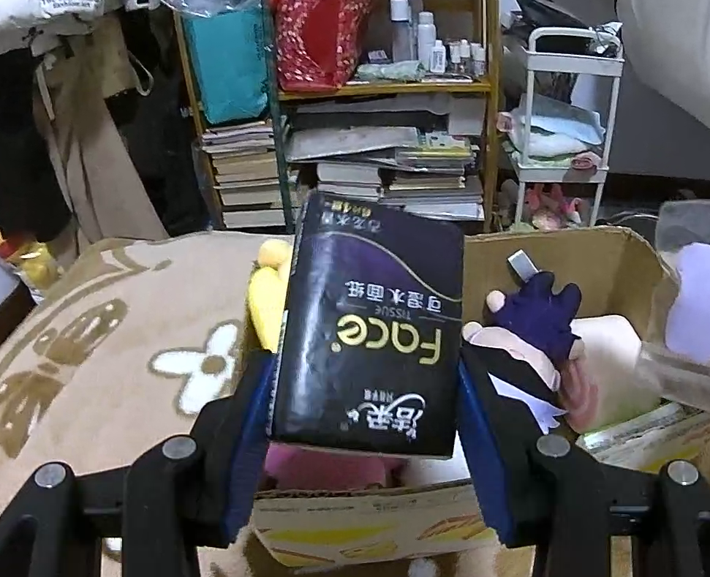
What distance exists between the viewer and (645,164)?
1.171m

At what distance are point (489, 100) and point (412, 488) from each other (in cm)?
91.5

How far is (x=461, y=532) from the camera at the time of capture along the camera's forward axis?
18.9 cm

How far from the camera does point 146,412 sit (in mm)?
298

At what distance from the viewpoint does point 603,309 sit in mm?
290

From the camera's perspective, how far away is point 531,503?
0.069 metres

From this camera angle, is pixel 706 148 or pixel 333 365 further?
pixel 706 148

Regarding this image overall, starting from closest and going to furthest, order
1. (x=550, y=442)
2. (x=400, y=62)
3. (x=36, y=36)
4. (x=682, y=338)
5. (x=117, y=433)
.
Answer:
1. (x=550, y=442)
2. (x=682, y=338)
3. (x=117, y=433)
4. (x=36, y=36)
5. (x=400, y=62)

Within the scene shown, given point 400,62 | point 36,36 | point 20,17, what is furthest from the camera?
point 400,62

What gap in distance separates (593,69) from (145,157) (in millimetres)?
1013

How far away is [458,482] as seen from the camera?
0.475ft

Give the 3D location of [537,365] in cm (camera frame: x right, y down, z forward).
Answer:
(10.7, 4.7, 25.0)

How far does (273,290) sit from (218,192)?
925 millimetres

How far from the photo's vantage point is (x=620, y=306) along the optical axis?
275 millimetres

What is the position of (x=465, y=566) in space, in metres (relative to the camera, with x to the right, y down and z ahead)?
(0.060, 0.156, 0.212)

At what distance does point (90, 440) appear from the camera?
10.88 inches

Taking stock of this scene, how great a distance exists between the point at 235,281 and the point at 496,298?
252 millimetres

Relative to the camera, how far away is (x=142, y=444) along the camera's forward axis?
27.6 centimetres

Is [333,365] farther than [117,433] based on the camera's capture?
No

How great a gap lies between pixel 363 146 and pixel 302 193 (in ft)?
0.643

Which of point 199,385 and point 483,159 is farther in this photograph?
point 483,159

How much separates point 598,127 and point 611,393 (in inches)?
32.14

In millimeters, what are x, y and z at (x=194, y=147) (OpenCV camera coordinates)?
(-390, -334, 1004)
